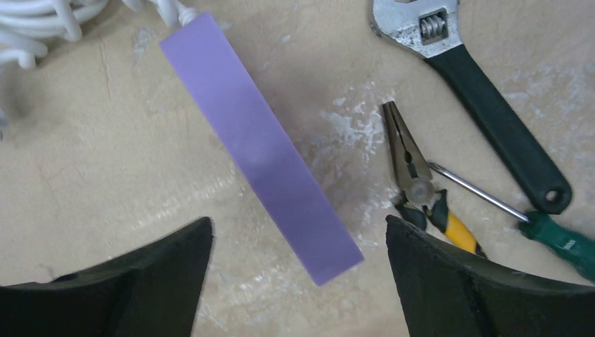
Which half of a non-mirrored copy of this photo contains the purple power strip, right or left?
left

If the camera were level and pointing due north, would the purple power strip be toward the east or west?
west

